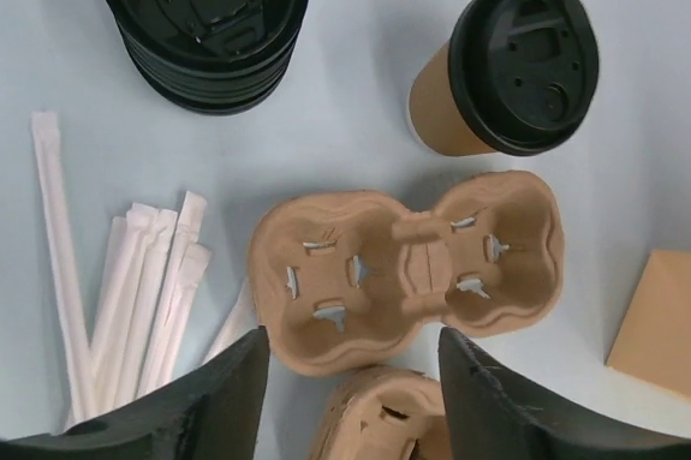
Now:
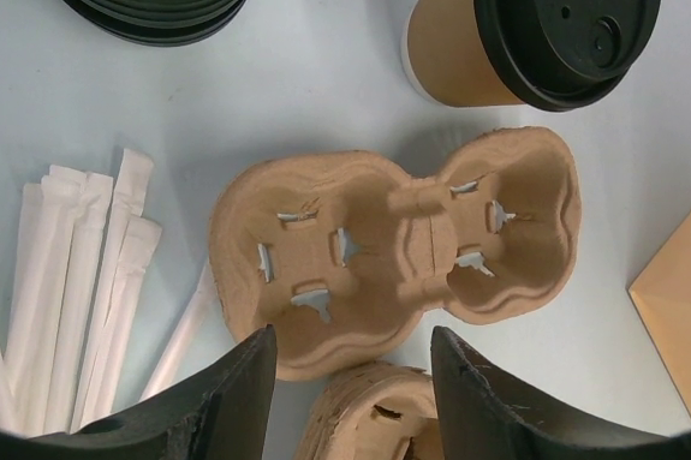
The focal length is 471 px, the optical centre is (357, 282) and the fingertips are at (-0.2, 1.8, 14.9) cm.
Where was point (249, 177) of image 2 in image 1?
[278, 210]
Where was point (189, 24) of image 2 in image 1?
[238, 100]
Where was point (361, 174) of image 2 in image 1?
[368, 209]
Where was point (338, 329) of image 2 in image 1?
[349, 335]
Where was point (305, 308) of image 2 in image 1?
[325, 320]
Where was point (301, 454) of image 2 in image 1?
[316, 438]
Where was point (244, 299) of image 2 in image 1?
[272, 306]
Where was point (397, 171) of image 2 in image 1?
[397, 205]
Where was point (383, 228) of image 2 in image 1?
[388, 253]
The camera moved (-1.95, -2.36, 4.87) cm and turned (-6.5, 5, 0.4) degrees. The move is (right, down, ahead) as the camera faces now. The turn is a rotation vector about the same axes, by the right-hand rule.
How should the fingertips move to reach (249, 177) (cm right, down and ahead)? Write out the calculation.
In image 1: (278, 210)
Lens distortion: small
With the camera's turn undone = (278, 210) rotated by (6.5, -5, -0.4) degrees = (232, 153)
Disparity in y = 153 - 177 = -24 px
Pixels from centre = 153 - 282 = -129 px
Depth = (focal length * move down - pixels from centre * move ahead) / disparity = (471 * (-2.36) - (-129) * 4.87) / (-24) = (-1111.56 - (-628.23)) / (-24) = -483.33 / (-24) = 20.1 cm
Right of the camera = (x - centre x) * depth / focal length = (249 - 357) * 20.1 / 471 = -4.6 cm
Down from the camera = (y - centre y) * depth / focal length = (177 - 282) * 20.1 / 471 = -4.5 cm
From the fingertips = (right, down, depth) - fingertips = (-4.6, -4.5, 20.1) - (-0.2, 1.8, 14.9) = (-4.4, -6.3, 5.2) cm
Between the fingers? no
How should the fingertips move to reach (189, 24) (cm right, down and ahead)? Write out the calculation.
In image 1: (238, 100)
Lens distortion: small
With the camera's turn undone = (238, 100) rotated by (6.5, -5, -0.4) degrees = (184, 30)
Disparity in y = 30 - 24 = 6 px, too small to triangulate
Estimated depth ~ 18.3 cm
Right of the camera = (x - centre x) * depth / focal length = (189 - 357) * 18.3 / 471 = -6.5 cm
Down from the camera = (y - centre y) * depth / focal length = (24 - 282) * 18.3 / 471 = -10.0 cm
From the fingertips = (right, down, depth) - fingertips = (-6.5, -10.0, 18.3) - (-0.2, 1.8, 14.9) = (-6.3, -11.8, 3.4) cm
Between the fingers? no
